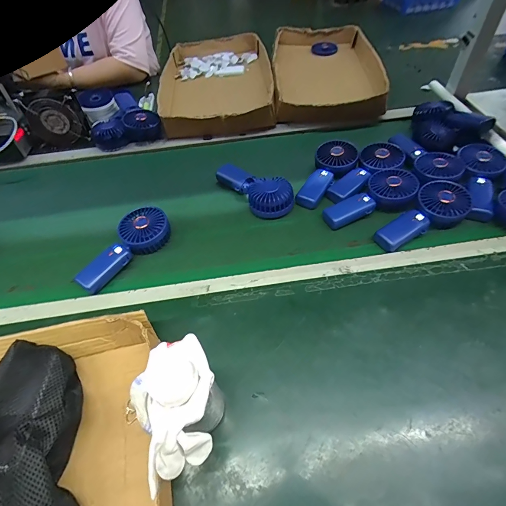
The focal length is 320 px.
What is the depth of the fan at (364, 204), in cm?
60.6
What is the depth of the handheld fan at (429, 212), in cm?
57.6
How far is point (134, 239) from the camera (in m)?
0.54
